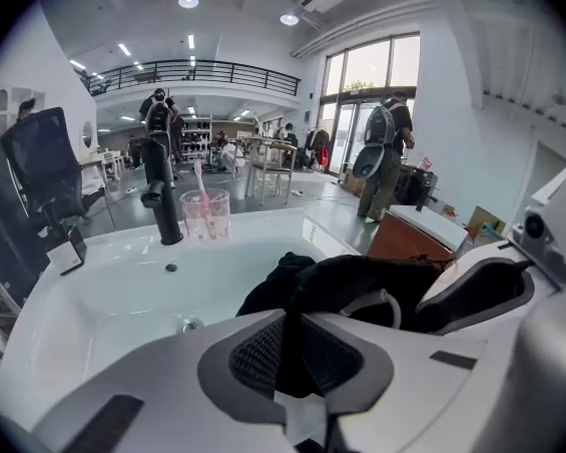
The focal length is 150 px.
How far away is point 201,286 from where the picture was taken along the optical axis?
0.887ft

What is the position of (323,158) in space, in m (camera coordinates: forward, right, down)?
(4.407, 1.218, -2.106)

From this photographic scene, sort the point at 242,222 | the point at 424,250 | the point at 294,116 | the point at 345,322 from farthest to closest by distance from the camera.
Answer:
the point at 294,116, the point at 424,250, the point at 242,222, the point at 345,322

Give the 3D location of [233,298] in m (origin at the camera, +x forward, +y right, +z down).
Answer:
(0.295, -0.106, 0.151)

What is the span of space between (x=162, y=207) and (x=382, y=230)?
92.8 cm

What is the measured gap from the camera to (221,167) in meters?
3.30

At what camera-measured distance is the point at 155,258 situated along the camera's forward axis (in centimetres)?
22.7

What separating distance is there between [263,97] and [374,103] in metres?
3.48

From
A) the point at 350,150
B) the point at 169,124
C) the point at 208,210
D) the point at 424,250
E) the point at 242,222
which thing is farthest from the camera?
the point at 350,150

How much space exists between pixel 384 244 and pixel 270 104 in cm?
592.7

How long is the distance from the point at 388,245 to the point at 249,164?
1733 millimetres

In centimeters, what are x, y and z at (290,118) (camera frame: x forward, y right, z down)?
(502.1, 22.4, -401.4)

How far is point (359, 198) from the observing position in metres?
2.75

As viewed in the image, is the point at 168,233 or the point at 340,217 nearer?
the point at 168,233

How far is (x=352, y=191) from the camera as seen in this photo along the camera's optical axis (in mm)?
3143

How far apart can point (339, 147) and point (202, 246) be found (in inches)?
193.83

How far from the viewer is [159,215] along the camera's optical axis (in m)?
0.23

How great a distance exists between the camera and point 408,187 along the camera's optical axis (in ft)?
6.63

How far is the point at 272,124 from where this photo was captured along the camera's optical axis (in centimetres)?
502.8

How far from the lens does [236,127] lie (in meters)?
4.75

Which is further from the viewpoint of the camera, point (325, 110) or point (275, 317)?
point (325, 110)

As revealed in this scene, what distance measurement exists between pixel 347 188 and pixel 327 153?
1.72 metres

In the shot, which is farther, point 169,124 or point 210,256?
point 169,124
